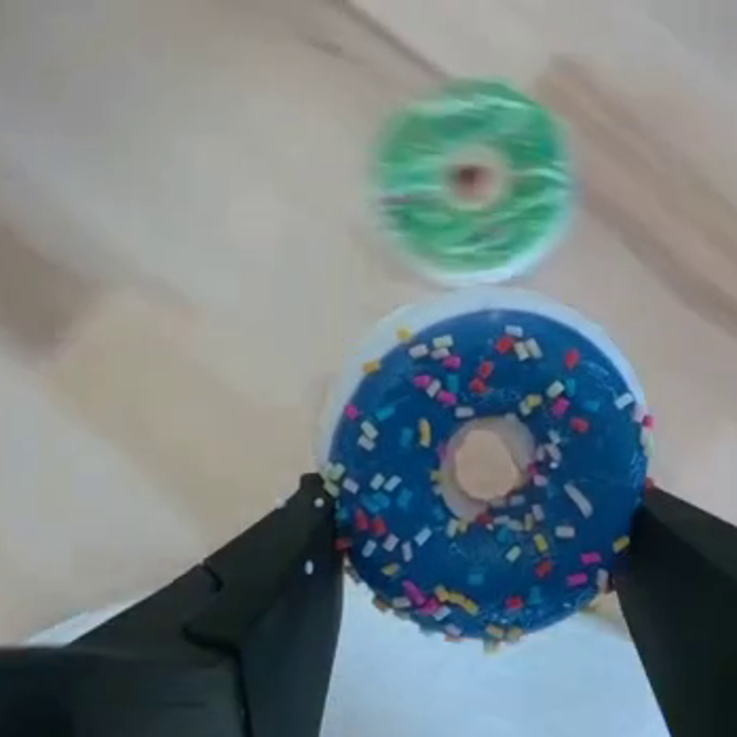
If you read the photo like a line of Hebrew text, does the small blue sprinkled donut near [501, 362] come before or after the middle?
before
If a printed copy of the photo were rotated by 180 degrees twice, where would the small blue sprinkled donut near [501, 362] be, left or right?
right
